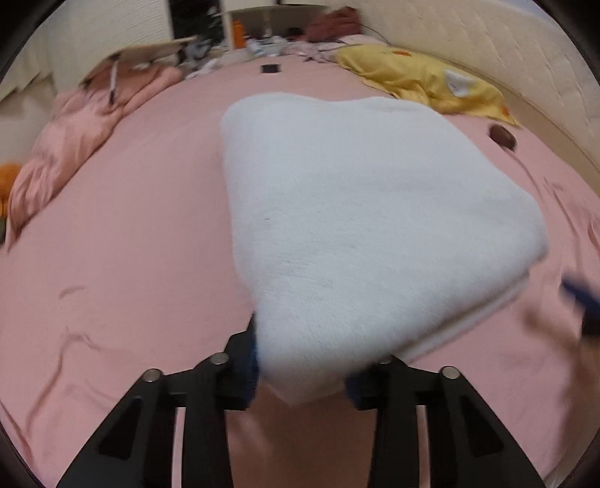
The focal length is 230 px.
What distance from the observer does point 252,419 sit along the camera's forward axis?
0.105 m

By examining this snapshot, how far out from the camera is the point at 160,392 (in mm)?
56

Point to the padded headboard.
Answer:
(506, 56)

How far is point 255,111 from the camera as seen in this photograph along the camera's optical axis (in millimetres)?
163

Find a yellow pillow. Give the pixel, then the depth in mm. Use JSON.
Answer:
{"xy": [420, 79], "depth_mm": 318}

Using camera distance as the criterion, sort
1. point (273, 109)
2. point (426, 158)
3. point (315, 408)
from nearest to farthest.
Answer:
point (315, 408)
point (426, 158)
point (273, 109)

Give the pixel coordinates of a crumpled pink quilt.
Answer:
(75, 131)

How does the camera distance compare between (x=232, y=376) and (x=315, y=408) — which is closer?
(x=232, y=376)

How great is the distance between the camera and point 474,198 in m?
0.110

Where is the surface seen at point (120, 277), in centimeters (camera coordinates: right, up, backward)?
(-16.6, -2.0, -16.7)

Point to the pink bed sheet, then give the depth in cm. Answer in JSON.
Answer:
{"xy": [131, 244], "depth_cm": 18.9}

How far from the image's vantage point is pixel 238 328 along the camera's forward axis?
0.138 m

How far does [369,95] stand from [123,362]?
0.593 metres

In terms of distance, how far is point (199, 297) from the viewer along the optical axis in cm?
15.3

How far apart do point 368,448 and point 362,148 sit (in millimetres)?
177

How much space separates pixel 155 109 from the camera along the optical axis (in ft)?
1.715

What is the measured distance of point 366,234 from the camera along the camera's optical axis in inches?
3.64

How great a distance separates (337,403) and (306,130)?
0.168 metres

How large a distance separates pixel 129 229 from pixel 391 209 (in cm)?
25.0

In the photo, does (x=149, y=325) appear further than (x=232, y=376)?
Yes

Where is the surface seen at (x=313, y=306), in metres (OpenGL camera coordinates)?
(0.005, -0.017, -0.077)
